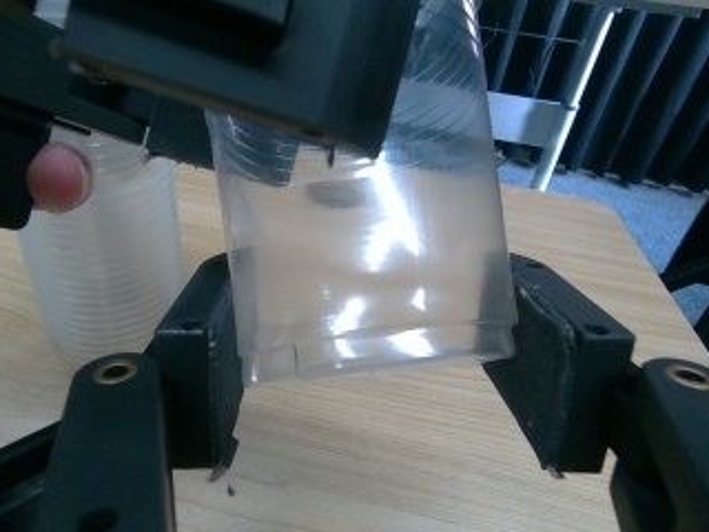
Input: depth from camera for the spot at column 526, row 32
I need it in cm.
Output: 185 cm
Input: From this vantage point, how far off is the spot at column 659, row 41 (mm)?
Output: 1809 mm
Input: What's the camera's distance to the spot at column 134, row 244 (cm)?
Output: 20 cm
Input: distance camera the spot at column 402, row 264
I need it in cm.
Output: 7 cm
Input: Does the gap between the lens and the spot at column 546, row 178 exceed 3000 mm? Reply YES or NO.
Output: NO
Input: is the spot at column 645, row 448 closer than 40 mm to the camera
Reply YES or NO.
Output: NO
